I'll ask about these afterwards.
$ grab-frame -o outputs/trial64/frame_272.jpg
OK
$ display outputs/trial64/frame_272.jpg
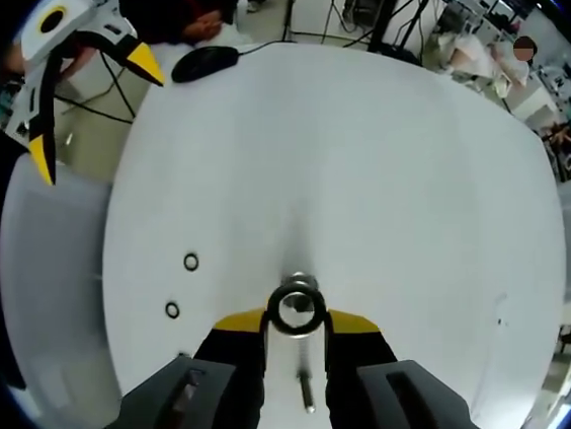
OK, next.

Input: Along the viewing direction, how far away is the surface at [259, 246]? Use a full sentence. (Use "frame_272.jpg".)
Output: The estimated depth of the surface at [259, 246] from the camera is 20.7cm.
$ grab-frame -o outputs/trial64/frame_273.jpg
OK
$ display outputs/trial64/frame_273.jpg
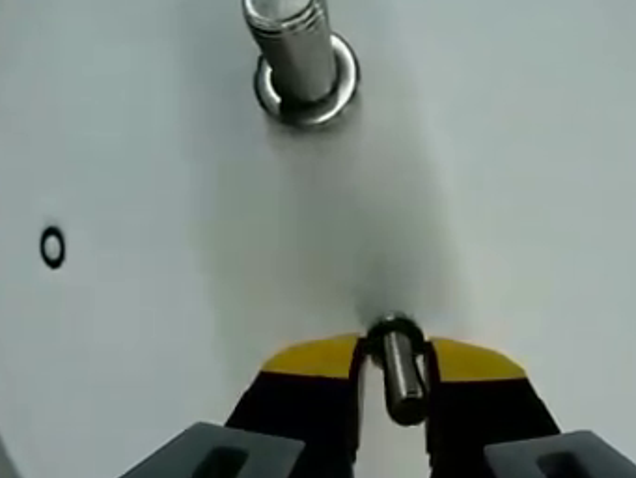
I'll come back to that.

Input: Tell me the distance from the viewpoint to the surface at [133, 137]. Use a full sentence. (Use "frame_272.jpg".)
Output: The surface at [133, 137] sits 23.9cm from the camera.
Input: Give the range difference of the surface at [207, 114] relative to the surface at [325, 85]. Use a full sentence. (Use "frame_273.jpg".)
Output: Subtracting the depth of the surface at [325, 85] from that of the surface at [207, 114] gives 3.0cm.
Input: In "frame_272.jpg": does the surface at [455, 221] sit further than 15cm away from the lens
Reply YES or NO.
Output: YES
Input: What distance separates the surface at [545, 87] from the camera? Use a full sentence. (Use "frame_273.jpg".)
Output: The surface at [545, 87] lies at roughly 13.1cm from the camera.
